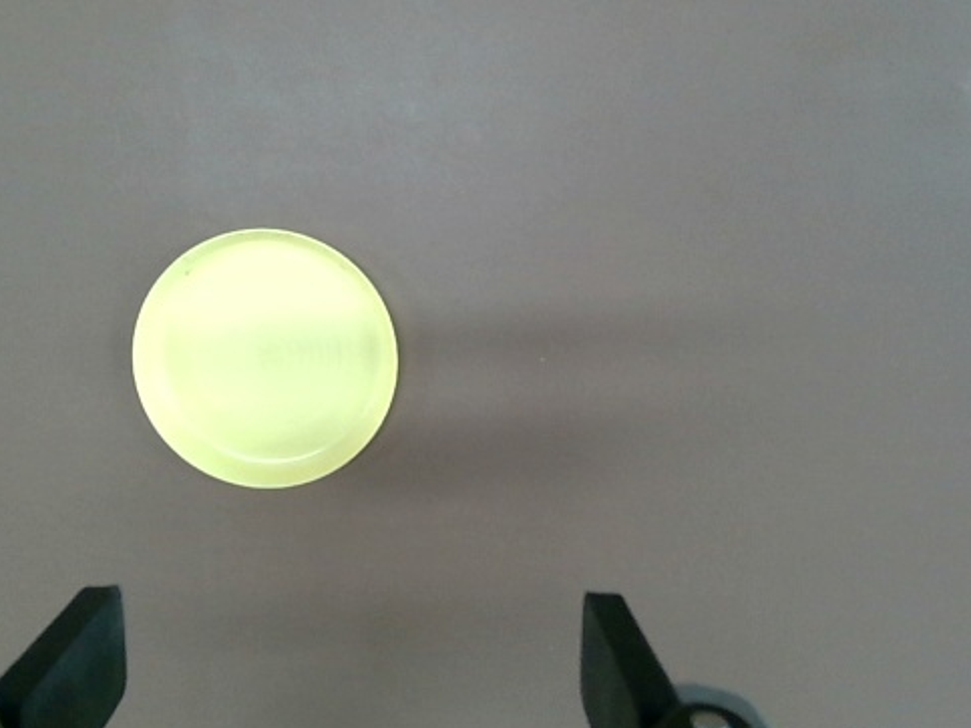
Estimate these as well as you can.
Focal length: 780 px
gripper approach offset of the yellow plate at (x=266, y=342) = 40 cm
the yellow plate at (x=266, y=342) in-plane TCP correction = left 9 cm and up 0 cm
